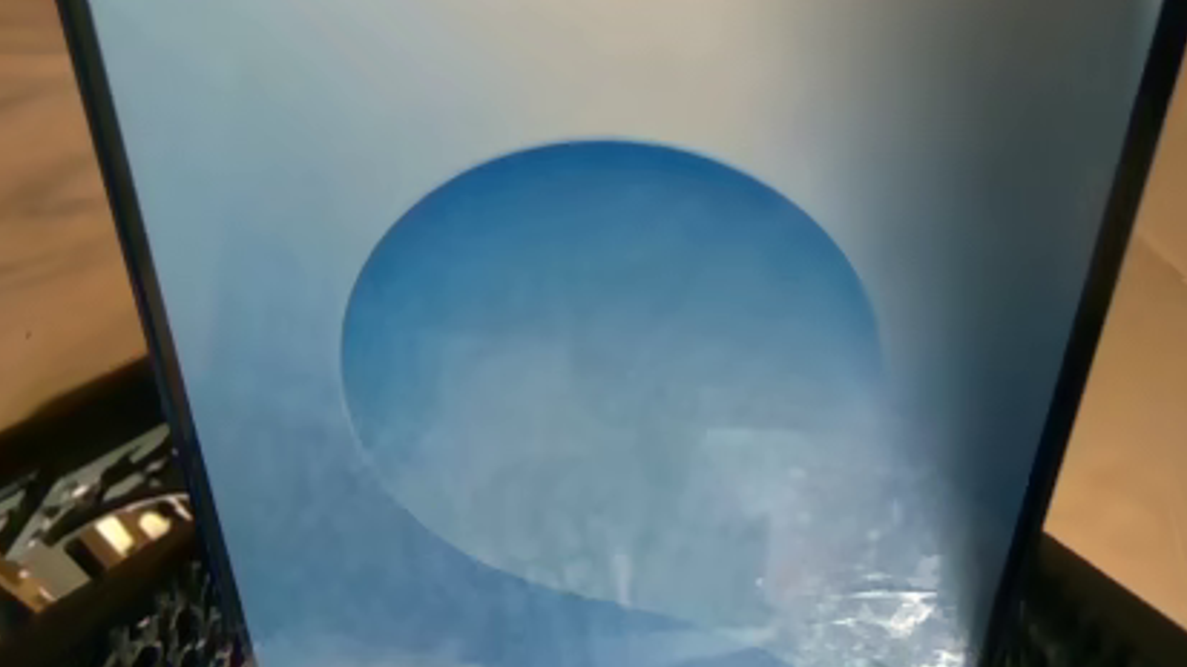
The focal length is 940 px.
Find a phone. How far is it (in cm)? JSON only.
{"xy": [625, 41], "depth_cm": 6.2}
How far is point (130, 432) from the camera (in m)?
0.417
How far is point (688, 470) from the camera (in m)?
0.077
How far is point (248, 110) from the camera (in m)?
0.065
